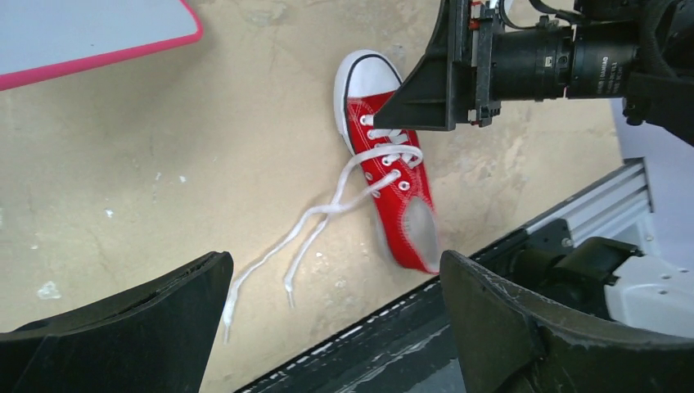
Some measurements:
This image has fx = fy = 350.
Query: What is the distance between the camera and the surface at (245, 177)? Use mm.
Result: about 370 millimetres
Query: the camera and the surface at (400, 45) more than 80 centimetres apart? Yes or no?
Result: no
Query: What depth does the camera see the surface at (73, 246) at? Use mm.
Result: about 320 millimetres
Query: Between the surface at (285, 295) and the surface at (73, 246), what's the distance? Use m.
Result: about 0.207 metres
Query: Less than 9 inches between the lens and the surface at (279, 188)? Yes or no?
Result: no
